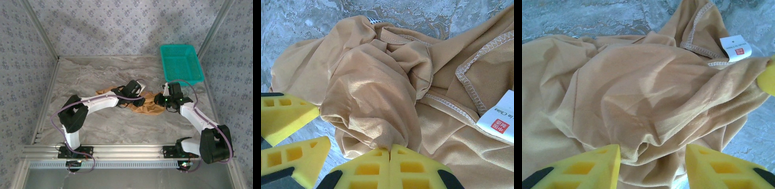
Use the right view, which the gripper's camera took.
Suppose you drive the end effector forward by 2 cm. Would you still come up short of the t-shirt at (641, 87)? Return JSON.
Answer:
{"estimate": true}
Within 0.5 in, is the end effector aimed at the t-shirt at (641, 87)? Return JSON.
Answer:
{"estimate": false}
